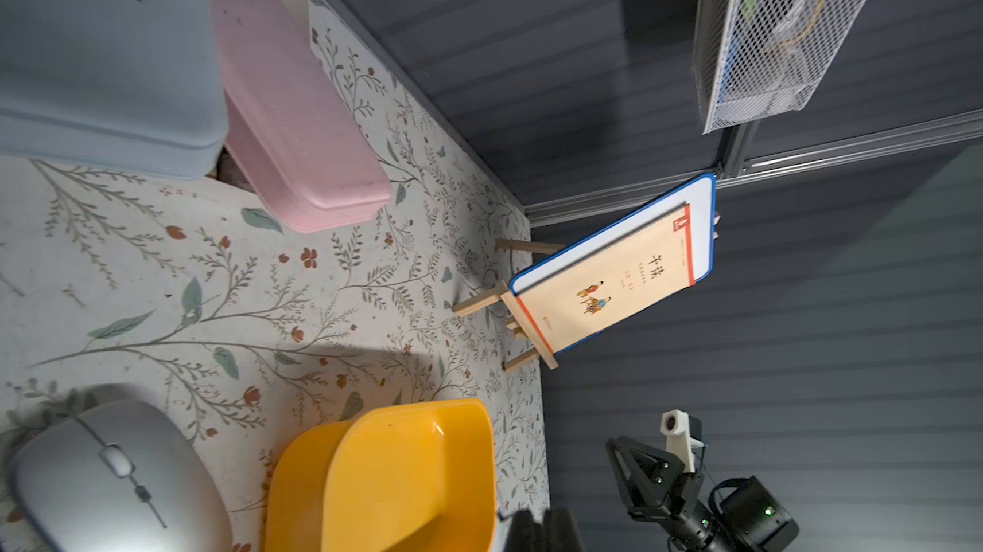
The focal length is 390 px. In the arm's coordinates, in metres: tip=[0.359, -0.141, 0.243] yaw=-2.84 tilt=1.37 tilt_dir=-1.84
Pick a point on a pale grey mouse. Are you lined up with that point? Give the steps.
Pale grey mouse: at (110, 480)
Where the gripper would land if it went straight down: (66, 529)
Offset right in the image: about 0.007 m
Offset up in the image: about 0.018 m
Image right, in the arm's axes = (cos(yaw), sin(yaw)) = (cos(-2.84), sin(-2.84)) = (-0.955, -0.297)
Image up, in the arm's axes = (-sin(yaw), cos(yaw)) = (0.297, -0.955)
Move = offset right * image right + offset up * image up = 0.007 * (-0.955, -0.297) + 0.018 * (0.297, -0.955) = (-0.001, -0.019) m
Target = tip + move = (0.359, -0.141) + (-0.001, -0.019) = (0.358, -0.160) m
Length of the move = sqrt((-0.001)^2 + (-0.019)^2) = 0.019 m
Lined up (within 0.02 m)? 0.019 < 0.02, so yes
